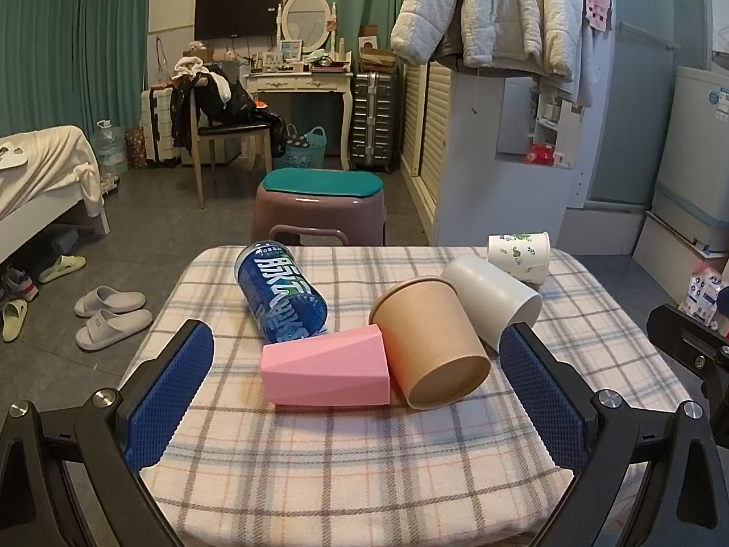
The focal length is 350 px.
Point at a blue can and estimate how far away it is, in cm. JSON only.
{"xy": [288, 308], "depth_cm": 30.1}
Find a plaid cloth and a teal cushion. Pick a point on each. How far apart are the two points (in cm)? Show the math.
Plaid cloth: at (256, 483), depth ≈ 19.5 cm
Teal cushion: at (290, 180), depth ≈ 90.3 cm
Offset in the image plane ≈ 31.7 cm
Depth offset = 90.3 - 19.5 = 70.8 cm
Distance = sqrt(offset in the image plane^2 + depth offset^2) = sqrt(31.7^2 + 70.8^2) = 77.6 cm
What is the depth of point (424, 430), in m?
0.246
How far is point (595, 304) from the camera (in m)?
0.383
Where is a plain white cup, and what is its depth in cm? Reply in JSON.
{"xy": [496, 301], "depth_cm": 31.0}
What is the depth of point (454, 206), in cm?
137.8
